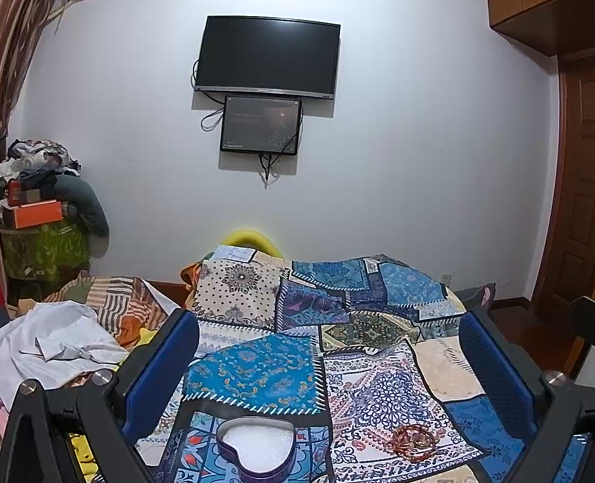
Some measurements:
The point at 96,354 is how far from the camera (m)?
Its depth is about 0.662 metres.
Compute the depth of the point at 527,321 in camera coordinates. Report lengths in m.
About 1.745 metres from the camera.
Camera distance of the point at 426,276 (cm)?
About 98.1 centimetres from the camera.
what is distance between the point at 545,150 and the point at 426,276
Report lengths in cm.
Around 174.5 centimetres.
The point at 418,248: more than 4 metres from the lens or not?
no
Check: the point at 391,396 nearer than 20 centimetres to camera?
no
